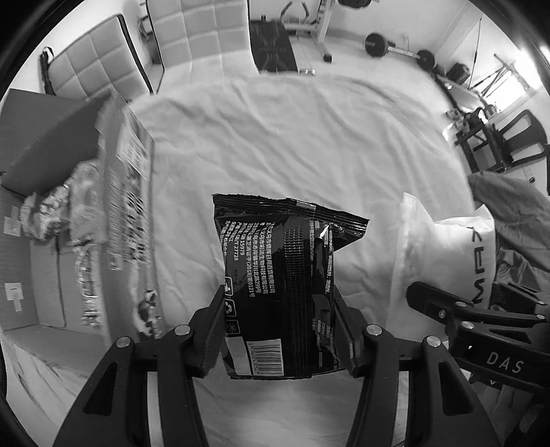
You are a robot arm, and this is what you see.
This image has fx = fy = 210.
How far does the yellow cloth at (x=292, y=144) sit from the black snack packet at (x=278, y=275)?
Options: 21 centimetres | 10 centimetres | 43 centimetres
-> 21 centimetres
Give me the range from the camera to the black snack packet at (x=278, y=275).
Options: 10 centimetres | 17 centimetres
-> 10 centimetres
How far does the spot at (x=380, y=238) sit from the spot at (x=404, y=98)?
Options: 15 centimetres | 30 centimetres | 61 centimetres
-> 30 centimetres
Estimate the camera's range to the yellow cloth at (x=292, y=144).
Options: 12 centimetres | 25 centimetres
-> 25 centimetres
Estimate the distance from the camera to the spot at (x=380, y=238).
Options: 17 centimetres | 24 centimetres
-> 24 centimetres
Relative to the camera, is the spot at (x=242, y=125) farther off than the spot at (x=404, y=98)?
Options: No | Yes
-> No
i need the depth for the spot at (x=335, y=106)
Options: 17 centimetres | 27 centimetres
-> 27 centimetres
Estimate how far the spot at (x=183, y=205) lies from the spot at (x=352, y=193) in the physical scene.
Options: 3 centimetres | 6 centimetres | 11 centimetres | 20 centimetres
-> 20 centimetres
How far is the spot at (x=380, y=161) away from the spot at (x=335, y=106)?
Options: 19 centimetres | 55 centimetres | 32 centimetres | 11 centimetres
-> 11 centimetres
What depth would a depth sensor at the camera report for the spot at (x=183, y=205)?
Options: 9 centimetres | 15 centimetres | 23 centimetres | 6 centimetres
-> 23 centimetres
